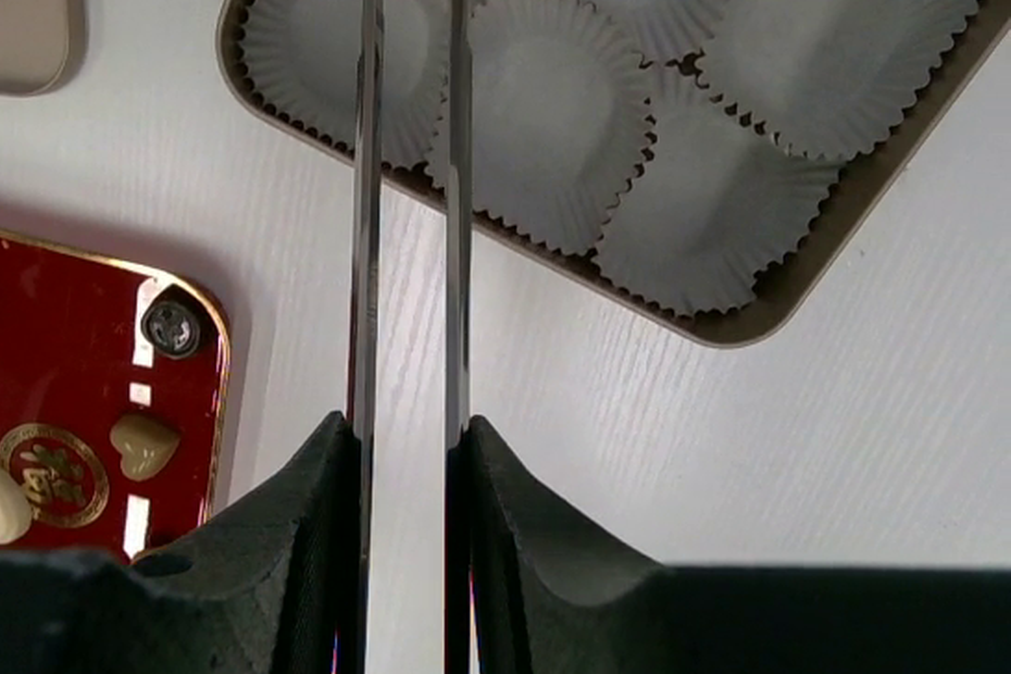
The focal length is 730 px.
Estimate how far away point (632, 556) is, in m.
0.08
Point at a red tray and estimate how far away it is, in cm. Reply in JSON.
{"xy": [50, 360], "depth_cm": 30.6}
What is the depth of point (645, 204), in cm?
25.0
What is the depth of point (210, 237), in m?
0.28
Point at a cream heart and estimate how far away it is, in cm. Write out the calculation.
Pixel: (145, 443)
Edge pixels: (112, 428), (166, 464)
Apparent size = sqrt((166 - 112)^2 + (464 - 428)^2) = 65 px
Real size ≈ 2.7 cm
Distance = focal length * real size / apparent size = 730 * 2.7 / 65 = 30.3 cm
